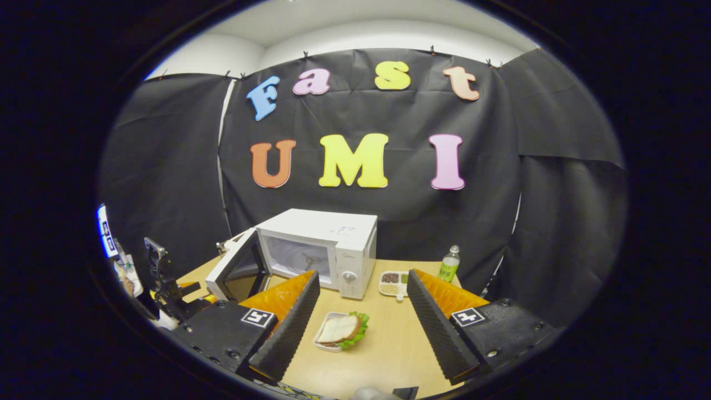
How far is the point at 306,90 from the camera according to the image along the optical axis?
2.602 ft

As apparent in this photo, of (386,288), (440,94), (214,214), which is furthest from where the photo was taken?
(214,214)

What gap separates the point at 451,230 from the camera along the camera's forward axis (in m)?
0.804

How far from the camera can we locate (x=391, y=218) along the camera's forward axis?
86.2cm

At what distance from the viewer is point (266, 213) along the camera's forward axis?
1.004 meters

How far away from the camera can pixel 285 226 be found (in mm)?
598

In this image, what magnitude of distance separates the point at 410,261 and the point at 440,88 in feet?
3.432

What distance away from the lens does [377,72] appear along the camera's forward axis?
736mm

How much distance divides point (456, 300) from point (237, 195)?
130.7 cm

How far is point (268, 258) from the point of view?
1.994ft

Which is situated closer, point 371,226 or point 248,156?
point 371,226

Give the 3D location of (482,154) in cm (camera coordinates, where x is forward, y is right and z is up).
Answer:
(70.1, 63.0, 28.8)

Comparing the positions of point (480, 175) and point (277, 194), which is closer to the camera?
point (480, 175)

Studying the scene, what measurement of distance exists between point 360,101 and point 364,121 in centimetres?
14.4

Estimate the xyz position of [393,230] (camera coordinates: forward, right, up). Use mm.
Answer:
(871, 182, -145)

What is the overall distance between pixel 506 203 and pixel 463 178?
12.39 inches

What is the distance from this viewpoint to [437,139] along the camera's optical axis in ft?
2.454

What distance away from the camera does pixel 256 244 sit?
0.565 metres

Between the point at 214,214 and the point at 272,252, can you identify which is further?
the point at 214,214

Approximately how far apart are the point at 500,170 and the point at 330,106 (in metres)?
0.980

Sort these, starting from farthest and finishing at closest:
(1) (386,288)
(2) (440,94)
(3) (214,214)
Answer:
(3) (214,214) → (2) (440,94) → (1) (386,288)

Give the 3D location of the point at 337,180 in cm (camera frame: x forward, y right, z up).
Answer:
(90.2, -10.0, 13.9)

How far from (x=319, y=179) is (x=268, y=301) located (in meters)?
0.859
